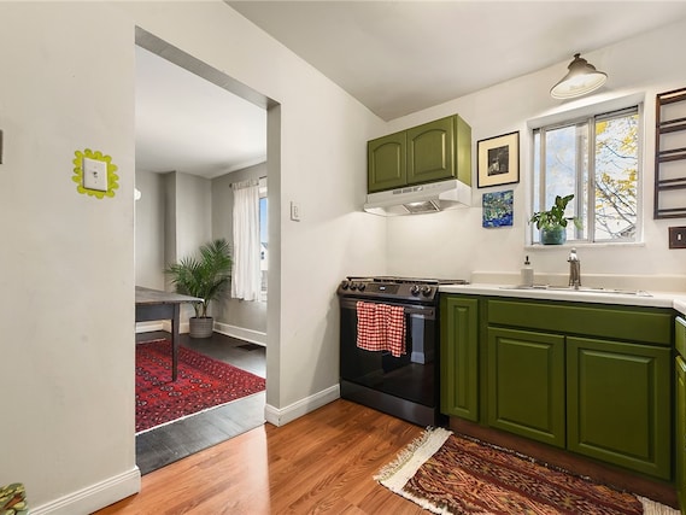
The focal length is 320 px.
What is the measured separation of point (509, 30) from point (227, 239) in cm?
431

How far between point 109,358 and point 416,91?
269 centimetres

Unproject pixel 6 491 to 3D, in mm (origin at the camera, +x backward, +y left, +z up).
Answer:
(-1028, 1075, -748)

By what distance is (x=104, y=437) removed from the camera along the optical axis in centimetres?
137

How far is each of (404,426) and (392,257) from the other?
58.6 inches

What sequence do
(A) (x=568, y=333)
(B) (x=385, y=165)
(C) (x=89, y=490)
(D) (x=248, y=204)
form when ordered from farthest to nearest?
1. (D) (x=248, y=204)
2. (B) (x=385, y=165)
3. (A) (x=568, y=333)
4. (C) (x=89, y=490)

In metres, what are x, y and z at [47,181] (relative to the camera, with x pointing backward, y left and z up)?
(-1.23, 1.13, 0.29)

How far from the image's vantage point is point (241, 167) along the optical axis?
15.5 feet

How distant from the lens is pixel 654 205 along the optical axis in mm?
1892

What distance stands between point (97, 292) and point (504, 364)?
80.8 inches

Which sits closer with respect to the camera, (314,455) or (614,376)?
(614,376)

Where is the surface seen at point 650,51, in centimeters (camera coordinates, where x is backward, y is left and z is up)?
(-192, -186, 125)

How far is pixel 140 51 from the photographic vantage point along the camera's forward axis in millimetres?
2125

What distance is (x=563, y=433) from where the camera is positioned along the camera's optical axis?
1.61 metres

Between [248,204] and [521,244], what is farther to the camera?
[248,204]

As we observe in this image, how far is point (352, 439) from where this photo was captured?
1917 millimetres

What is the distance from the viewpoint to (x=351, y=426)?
2074mm

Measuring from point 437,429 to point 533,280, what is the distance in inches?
47.5

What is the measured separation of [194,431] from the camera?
2.00 meters

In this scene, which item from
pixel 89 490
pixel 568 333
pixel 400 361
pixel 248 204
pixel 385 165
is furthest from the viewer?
pixel 248 204

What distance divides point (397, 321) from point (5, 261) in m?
1.90

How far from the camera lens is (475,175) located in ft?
8.40

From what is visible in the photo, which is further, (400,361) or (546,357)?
(400,361)
